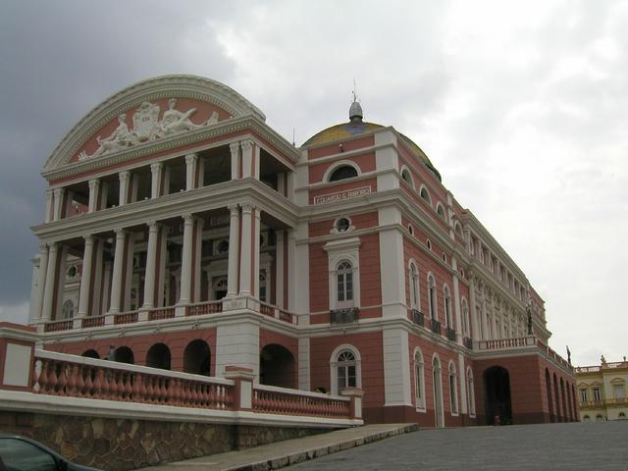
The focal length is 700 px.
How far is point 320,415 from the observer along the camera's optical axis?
19.9m

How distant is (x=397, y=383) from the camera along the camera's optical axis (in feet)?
84.1

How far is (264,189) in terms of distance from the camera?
87.6 feet

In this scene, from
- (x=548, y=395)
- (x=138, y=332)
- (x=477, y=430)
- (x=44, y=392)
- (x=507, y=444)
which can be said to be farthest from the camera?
(x=548, y=395)

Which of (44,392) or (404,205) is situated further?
(404,205)

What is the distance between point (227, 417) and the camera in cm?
1481

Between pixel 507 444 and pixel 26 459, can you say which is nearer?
pixel 26 459

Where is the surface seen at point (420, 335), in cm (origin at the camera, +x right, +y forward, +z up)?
(430, 2809, -402)

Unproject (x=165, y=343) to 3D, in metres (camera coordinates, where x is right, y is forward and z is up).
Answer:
(-5.61, 26.23, -4.09)

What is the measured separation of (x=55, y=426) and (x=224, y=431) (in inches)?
195

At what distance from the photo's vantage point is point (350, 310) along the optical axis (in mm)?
26984

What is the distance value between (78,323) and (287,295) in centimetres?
874

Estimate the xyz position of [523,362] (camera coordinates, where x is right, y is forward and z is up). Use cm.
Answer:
(1025, 3403, -622)

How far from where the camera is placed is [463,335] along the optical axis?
34.8 meters

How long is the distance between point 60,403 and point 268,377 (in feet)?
60.1

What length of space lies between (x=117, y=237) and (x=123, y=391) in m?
18.1

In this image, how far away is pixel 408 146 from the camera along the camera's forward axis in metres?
30.8

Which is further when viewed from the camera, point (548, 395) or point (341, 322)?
point (548, 395)

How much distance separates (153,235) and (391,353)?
10.7 m

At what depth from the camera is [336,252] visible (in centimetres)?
2798

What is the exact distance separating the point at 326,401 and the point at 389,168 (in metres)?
10.9

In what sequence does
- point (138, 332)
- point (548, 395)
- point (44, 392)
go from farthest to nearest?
1. point (548, 395)
2. point (138, 332)
3. point (44, 392)

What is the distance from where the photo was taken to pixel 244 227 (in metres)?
25.8
